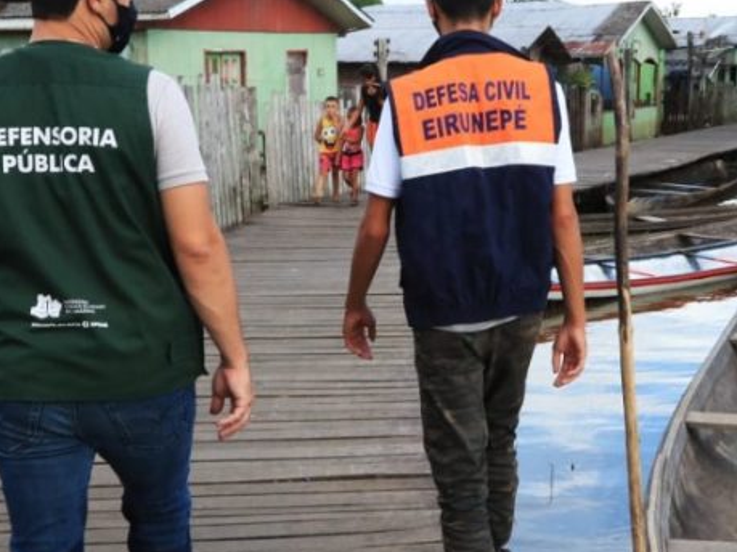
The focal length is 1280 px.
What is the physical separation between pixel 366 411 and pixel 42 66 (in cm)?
449

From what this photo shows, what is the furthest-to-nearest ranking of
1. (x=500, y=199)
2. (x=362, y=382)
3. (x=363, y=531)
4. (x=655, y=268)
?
(x=655, y=268)
(x=362, y=382)
(x=363, y=531)
(x=500, y=199)

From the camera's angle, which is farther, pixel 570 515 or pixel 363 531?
pixel 570 515

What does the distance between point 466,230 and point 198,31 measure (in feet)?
52.3

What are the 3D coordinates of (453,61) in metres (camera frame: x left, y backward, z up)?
(-0.23, -3.45, 0.57)

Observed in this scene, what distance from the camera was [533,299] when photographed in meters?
3.62

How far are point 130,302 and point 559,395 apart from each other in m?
8.49

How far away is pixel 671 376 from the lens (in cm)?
1173

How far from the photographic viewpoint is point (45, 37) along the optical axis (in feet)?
9.16

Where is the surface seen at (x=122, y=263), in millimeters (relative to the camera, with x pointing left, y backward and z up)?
(521, -2761, 24)

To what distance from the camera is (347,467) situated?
589 cm

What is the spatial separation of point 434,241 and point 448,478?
26.7 inches

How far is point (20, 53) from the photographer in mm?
2706

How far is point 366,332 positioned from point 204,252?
4.13 feet

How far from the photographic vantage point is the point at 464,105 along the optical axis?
11.3ft

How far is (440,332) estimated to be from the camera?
354 centimetres

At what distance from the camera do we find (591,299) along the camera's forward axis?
1424cm

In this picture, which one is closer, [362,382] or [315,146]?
[362,382]

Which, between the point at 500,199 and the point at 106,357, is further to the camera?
the point at 500,199

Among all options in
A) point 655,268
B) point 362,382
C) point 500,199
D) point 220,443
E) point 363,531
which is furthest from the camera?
point 655,268

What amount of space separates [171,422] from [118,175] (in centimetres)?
57

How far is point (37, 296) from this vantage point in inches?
107

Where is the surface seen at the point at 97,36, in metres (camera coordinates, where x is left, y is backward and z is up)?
(0.58, -2.82, 0.51)
